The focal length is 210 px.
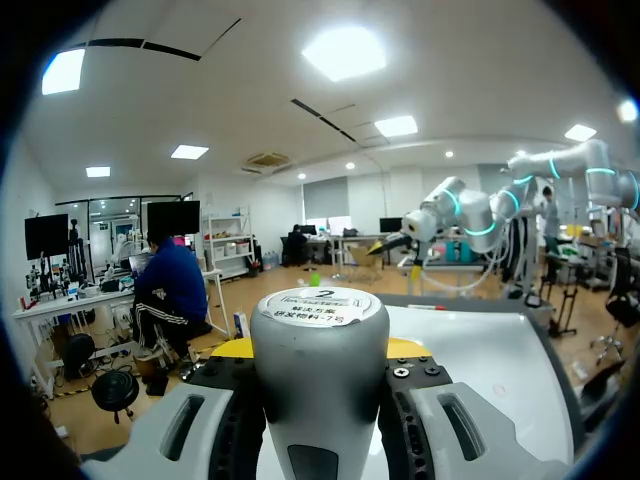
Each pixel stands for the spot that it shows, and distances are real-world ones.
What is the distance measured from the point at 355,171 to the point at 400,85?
134.33 inches

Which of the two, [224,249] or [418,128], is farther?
[224,249]

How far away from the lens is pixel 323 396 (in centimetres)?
6.0

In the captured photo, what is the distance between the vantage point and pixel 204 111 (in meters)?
1.905

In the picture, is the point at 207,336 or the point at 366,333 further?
the point at 207,336

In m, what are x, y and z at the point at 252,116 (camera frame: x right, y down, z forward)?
(-0.971, -1.754, 2.320)

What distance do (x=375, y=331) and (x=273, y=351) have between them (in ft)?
0.117

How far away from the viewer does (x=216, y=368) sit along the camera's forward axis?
0.069m

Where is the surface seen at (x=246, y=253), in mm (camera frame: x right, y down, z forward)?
(-1877, 142, 4820)

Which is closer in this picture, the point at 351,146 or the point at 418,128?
the point at 418,128

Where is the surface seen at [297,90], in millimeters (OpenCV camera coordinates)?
(-312, -1774, 1896)

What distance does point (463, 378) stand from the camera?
0.300 meters

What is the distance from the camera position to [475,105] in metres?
1.830

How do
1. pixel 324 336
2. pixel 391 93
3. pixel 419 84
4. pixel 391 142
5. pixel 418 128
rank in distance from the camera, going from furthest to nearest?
pixel 391 142, pixel 418 128, pixel 391 93, pixel 419 84, pixel 324 336

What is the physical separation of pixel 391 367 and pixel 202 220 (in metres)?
5.011

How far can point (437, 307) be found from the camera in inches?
26.51

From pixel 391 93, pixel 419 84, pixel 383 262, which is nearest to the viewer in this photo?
pixel 419 84

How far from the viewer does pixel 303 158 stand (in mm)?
4343

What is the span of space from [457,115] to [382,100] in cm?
124.7

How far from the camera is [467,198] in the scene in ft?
1.623

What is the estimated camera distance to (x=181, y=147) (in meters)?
2.578

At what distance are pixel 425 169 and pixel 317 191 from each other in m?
3.019

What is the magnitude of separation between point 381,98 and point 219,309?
3659 millimetres
